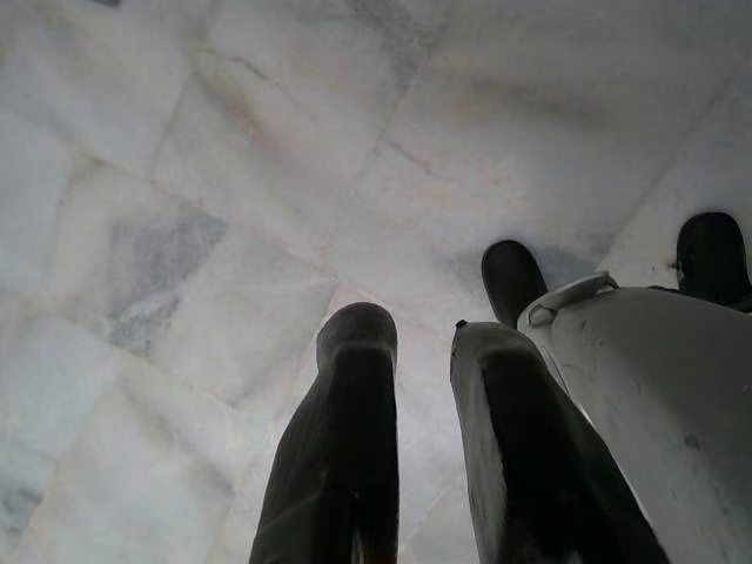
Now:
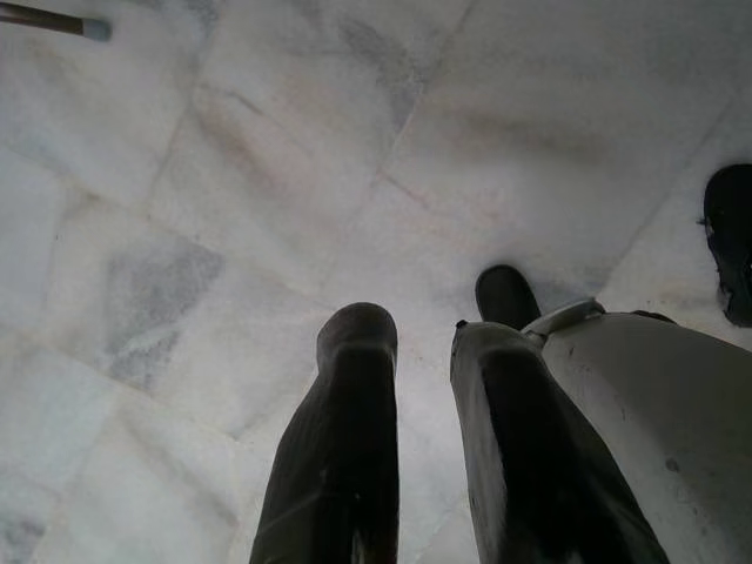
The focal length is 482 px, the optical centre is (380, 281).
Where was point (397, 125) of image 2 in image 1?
[401, 89]
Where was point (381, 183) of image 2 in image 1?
[384, 148]
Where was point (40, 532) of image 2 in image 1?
[38, 500]
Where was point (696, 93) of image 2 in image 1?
[702, 56]
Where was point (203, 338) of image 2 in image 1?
[204, 305]
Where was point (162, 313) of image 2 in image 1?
[164, 278]
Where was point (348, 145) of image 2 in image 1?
[352, 109]
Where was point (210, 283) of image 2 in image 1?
[212, 249]
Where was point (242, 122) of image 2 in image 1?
[247, 87]
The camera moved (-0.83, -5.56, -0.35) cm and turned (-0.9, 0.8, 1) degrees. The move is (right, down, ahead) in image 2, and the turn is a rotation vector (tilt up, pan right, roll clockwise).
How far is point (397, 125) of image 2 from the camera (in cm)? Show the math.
Same point in image 1: (401, 89)
Lens distortion: small
Corrected for the turn = (401, 89) rotated by (0.9, -0.8, -1) degrees = (391, 80)
Shift in y = 80 - 125 = -45 px
Pixels from centre = 80 - 281 = -201 px
Depth = (focal length * move down - pixels from centre * move ahead) / shift = (482 * (-5.56) - (-201) * (-0.35)) / (-45) = (-2679.92 - 70.35) / (-45) = -2750.27 / (-45) = 61.1 cm
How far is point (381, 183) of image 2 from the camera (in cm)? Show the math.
Same point in image 1: (384, 148)
Lens distortion: small
Corrected for the turn = (384, 148) rotated by (0.9, -0.8, -1) degrees = (375, 140)
Shift in y = 140 - 183 = -43 px
Pixels from centre = 140 - 281 = -141 px
Depth = (focal length * move down - pixels from centre * move ahead) / shift = (482 * (-5.56) - (-141) * (-0.35)) / (-43) = (-2679.92 - 49.35) / (-43) = -2729.27 / (-43) = 63.5 cm
